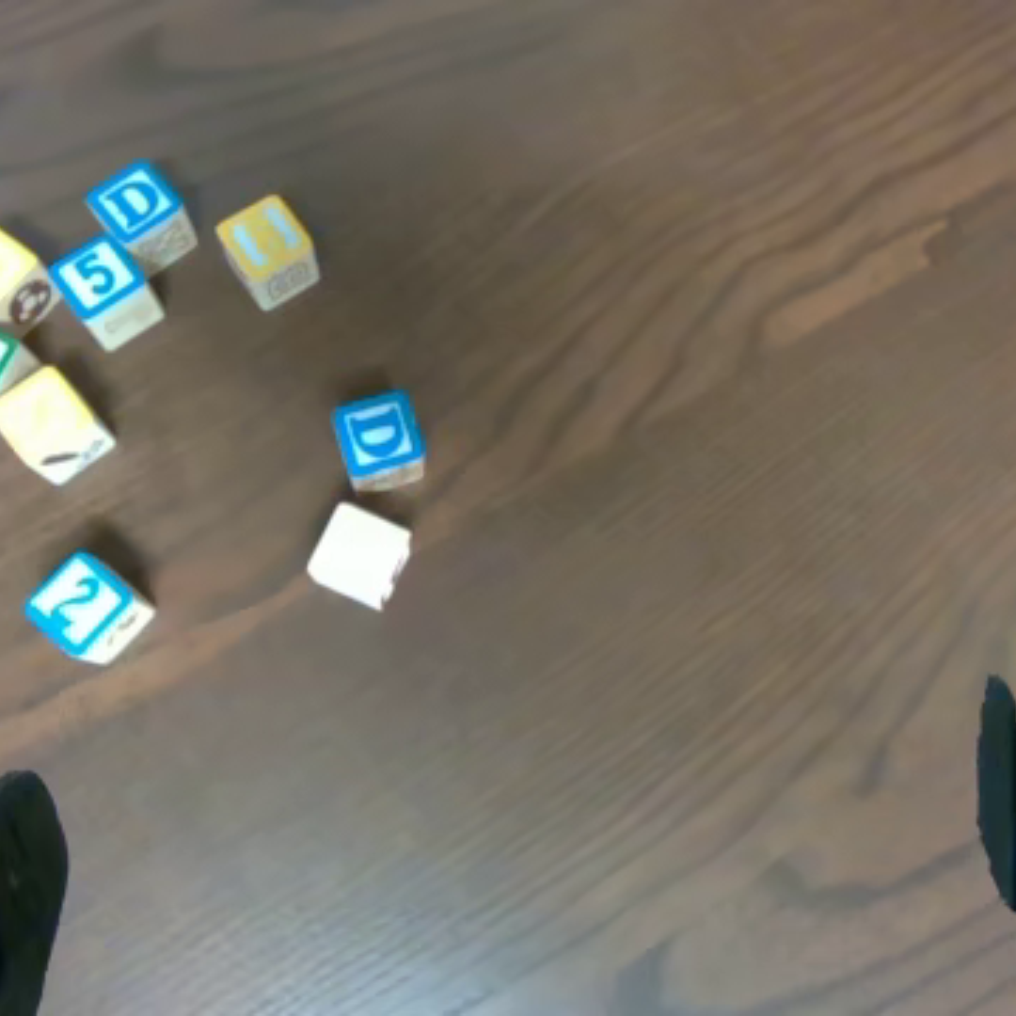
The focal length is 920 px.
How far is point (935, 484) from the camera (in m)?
0.422
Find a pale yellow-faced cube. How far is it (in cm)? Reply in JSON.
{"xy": [269, 249], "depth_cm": 39.1}
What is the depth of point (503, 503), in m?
0.399
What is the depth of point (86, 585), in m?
0.340
